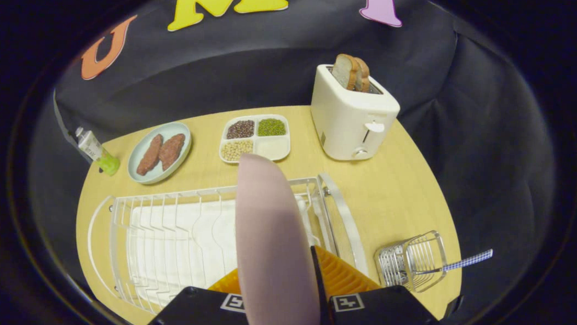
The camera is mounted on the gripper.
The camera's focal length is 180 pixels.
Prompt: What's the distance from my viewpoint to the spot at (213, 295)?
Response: Estimated at 55 millimeters.

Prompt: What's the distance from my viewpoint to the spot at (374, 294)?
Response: Estimated at 52 millimeters.

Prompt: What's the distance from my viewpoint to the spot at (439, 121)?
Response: Estimated at 584 millimeters.

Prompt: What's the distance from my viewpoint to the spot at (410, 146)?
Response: Estimated at 411 millimeters.

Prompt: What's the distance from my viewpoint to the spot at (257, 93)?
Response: Estimated at 548 millimeters.

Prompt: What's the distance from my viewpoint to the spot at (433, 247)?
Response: Estimated at 242 millimeters.

